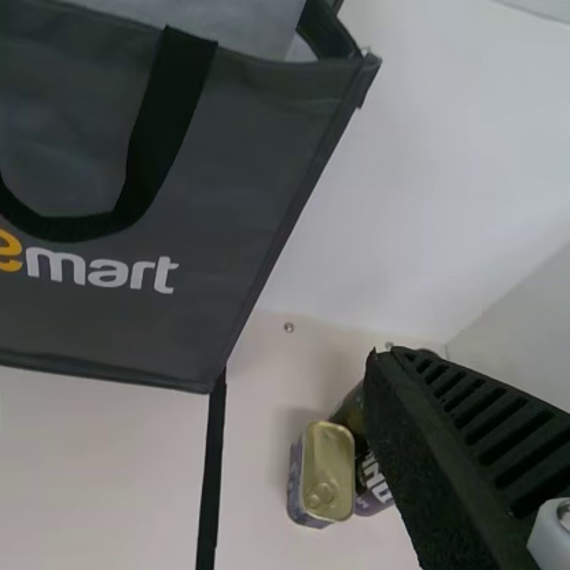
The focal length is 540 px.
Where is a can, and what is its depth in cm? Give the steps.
Pixel: (320, 493)
Edge pixels: (321, 422), (321, 528)
Span in pixels = 528 - 422 = 106 px
Physical span ≈ 10.5 cm
Distance from the camera = focal length * physical span / span in pixels = 540 * 10.5 / 106 = 53.5 cm
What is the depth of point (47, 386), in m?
0.565
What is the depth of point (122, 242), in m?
0.383
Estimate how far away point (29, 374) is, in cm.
56.8
